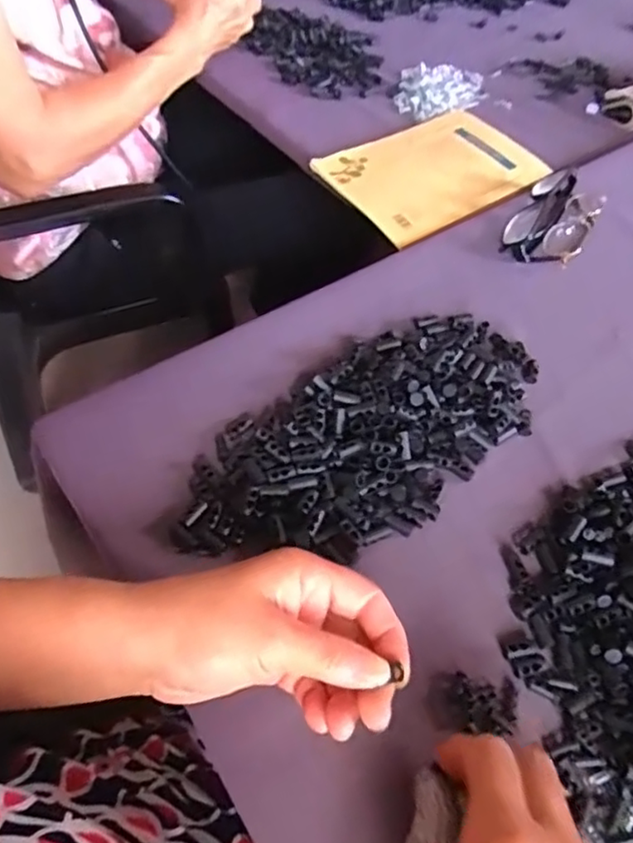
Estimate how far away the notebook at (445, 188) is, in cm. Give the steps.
Opposite edges: (309, 163), (551, 169)
Actual span ≈ 24.5 cm
Span in the image = sqrt((551 - 309)^2 + (169 - 163)^2) = 242 px
Focal length ≈ 620 px
Distance from the camera = focal length * actual span / span in the image = 620 * 24.5 / 242 = 62.8 cm
